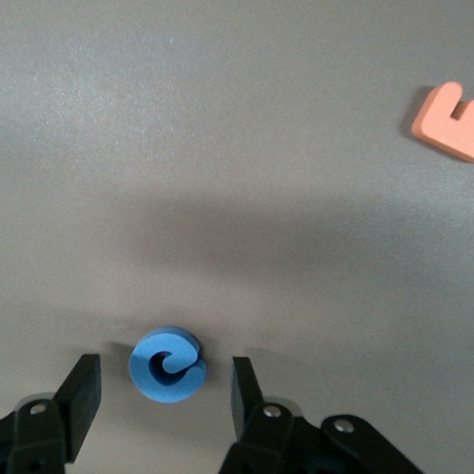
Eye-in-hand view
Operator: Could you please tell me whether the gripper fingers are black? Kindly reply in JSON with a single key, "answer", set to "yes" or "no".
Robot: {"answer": "yes"}
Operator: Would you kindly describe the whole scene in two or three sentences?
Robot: Two black gripper fingers reach in from the bottom of the view over a plain grey surface. A blue, curled shape sits near the fingers, and an orange shape is partly cut off at the right edge. Soft shadows and a faint sheen fall across the surface.
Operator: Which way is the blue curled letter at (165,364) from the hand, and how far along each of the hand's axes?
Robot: right 0.0 cm, up 1.0 cm, back 0.0 cm
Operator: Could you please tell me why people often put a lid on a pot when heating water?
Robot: A lid traps heat, so the water boils sooner and less energy is used.
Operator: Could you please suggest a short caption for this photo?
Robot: Gripper approaching a foam-like shape
